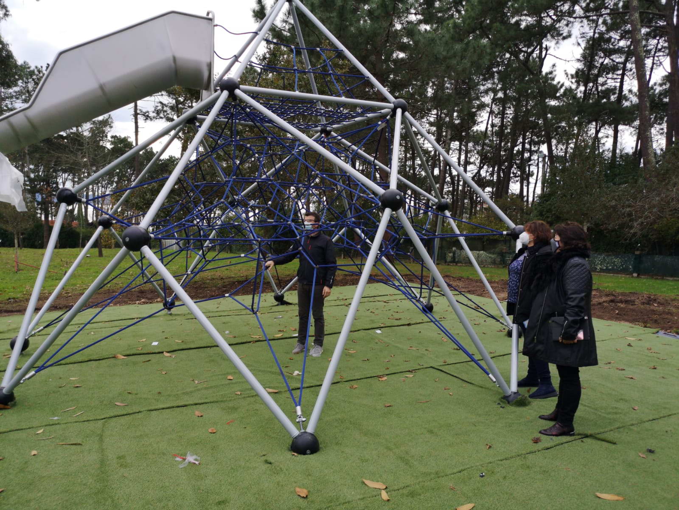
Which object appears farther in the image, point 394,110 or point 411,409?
point 394,110

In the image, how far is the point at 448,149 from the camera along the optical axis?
25.1 metres

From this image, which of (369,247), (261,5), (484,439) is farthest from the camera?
(261,5)

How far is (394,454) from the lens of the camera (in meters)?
3.03

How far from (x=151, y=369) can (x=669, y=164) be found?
17.2 meters

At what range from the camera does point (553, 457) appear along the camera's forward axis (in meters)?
2.99

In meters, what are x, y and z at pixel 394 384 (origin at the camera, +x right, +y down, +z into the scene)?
(0.54, 1.29, 4.45)

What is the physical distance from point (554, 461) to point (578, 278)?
1251mm

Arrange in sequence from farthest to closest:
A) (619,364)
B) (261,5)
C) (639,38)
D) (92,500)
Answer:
(639,38), (261,5), (619,364), (92,500)

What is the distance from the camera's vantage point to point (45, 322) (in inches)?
290

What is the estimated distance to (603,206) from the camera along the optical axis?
17.1m

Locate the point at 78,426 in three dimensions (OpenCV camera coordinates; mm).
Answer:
(-1988, 1306, 3412)

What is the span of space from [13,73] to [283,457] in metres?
20.4

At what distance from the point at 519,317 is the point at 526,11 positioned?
64.1ft

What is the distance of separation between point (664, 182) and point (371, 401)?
15721 mm

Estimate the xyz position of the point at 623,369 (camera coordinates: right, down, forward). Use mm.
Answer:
(3192, 1280, 5027)

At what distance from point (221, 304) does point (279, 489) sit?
22.5 ft

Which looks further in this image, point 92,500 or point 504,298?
point 504,298

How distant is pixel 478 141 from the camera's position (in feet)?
101

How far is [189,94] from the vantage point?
38.1ft

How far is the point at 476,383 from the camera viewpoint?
4500mm

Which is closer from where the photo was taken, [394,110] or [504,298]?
[394,110]

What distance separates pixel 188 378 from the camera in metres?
4.56
